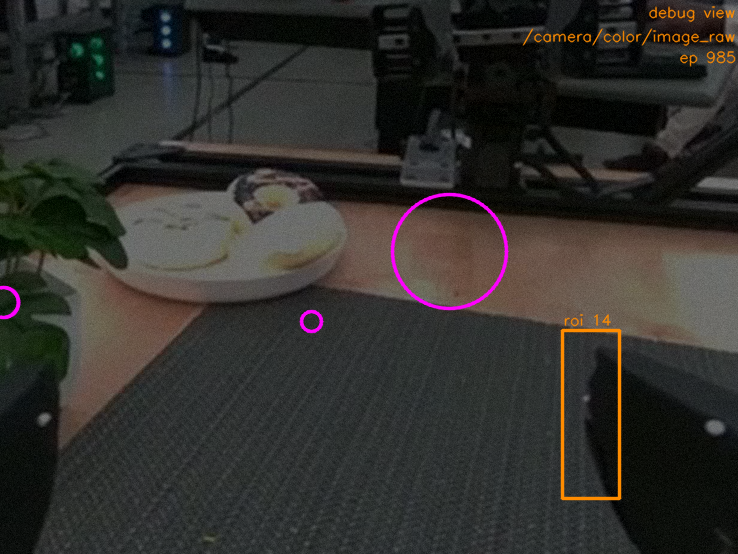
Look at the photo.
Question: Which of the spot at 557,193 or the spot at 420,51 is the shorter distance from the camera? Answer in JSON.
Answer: {"estimate": "spot at 420,51"}

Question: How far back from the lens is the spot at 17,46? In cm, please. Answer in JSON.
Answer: {"estimate_cm": 422}

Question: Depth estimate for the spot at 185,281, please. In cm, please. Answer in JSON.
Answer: {"estimate_cm": 53}

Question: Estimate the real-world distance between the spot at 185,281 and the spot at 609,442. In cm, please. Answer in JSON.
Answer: {"estimate_cm": 45}

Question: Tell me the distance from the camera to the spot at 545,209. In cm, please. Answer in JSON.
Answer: {"estimate_cm": 75}

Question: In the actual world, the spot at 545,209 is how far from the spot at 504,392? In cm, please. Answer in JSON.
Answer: {"estimate_cm": 33}

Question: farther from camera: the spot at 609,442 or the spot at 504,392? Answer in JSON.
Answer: {"estimate": "spot at 504,392"}

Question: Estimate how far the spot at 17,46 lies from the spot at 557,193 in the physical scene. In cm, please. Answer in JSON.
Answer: {"estimate_cm": 430}

